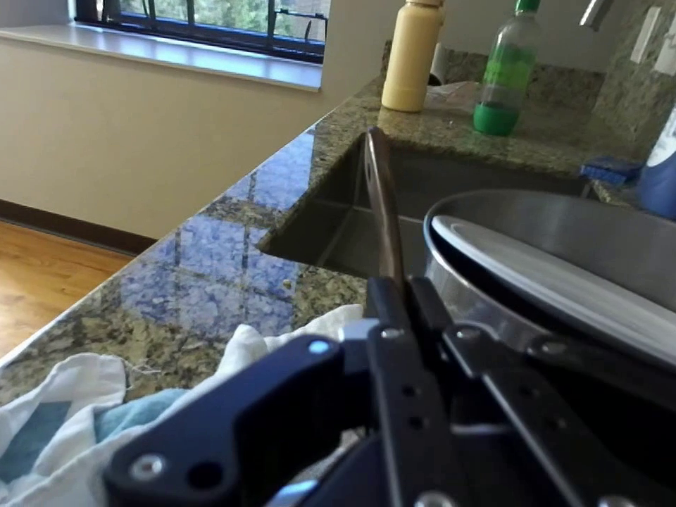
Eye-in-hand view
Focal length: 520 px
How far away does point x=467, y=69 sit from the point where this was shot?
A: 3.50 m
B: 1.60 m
B
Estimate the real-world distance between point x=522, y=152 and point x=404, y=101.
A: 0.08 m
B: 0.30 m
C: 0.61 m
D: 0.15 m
B
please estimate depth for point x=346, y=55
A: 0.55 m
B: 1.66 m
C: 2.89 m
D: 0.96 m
B
